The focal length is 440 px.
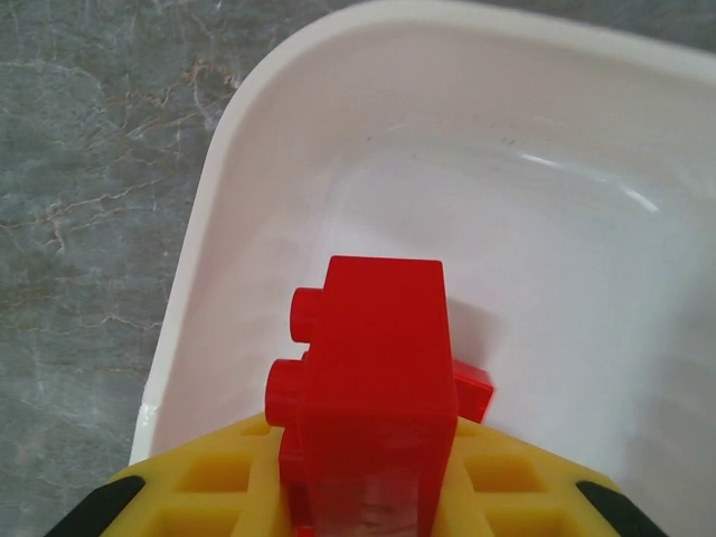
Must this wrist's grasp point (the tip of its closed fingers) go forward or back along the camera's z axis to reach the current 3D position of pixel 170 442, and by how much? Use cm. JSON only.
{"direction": "forward", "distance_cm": 3.6}

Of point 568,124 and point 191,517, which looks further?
point 568,124

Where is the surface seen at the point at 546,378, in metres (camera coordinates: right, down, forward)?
(0.071, 0.040, 0.160)

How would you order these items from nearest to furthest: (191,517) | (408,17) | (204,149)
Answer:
1. (191,517)
2. (408,17)
3. (204,149)

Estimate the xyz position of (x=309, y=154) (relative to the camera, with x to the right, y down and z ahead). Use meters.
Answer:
(-0.016, -0.043, 0.166)

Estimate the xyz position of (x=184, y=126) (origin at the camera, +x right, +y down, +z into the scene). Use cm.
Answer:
(-6.9, -5.8, 17.8)

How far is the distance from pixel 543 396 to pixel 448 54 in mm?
122

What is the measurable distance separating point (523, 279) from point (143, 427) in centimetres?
13.2

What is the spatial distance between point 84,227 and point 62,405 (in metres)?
0.08

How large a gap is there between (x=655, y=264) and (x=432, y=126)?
8.8 centimetres

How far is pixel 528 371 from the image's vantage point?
0.16m

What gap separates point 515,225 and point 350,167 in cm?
6.4

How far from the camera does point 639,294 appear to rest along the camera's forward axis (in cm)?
14.9

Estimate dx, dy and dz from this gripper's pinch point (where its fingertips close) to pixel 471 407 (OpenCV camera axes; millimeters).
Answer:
(38, 10, 50)

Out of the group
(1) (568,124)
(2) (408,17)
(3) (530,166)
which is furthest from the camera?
(3) (530,166)

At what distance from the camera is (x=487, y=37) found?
106mm

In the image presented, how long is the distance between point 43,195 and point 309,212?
0.396 feet

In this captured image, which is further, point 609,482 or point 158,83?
point 158,83

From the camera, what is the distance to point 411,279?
0.07 meters

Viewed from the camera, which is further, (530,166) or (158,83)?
(158,83)

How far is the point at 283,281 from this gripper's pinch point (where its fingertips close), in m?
0.09

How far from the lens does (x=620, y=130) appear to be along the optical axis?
12.5cm

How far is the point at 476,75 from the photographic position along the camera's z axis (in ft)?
0.41

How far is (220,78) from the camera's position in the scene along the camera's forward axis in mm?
175

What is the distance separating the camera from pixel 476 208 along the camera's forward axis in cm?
16.0

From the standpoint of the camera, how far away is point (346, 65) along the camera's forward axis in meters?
0.12

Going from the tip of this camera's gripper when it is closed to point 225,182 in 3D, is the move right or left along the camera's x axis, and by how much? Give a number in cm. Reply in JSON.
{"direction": "left", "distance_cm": 3.5}
